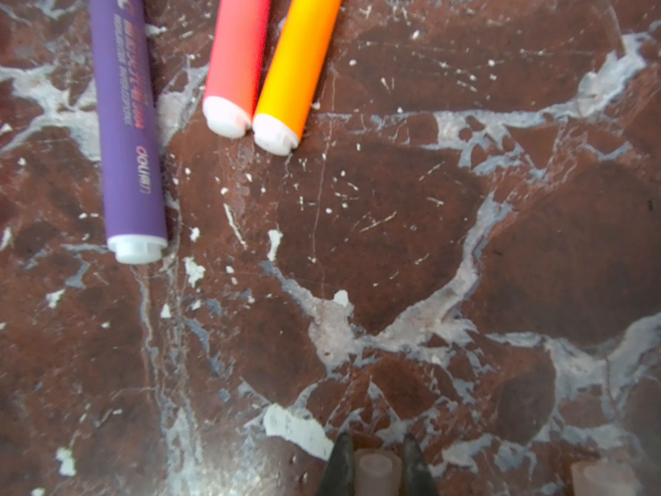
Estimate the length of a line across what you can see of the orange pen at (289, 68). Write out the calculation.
Actual size ≈ 1.5 cm
Endpoints: (272, 63), (318, 77)
Size in the image = √((318 - 272)² + (77 - 63)²) = 48 px
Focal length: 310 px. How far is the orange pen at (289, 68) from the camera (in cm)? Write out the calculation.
Distance from the camera = focal length × actual size / size in the image = 310 × 1.5 / 48 = 9.7 cm
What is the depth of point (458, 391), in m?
0.10
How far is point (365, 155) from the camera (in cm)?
11.0
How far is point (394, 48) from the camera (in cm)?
11.5
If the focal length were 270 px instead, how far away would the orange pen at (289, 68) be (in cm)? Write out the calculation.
Distance from the camera = focal length × actual size / size in the image = 270 × 1.5 / 48 = 8.4 cm
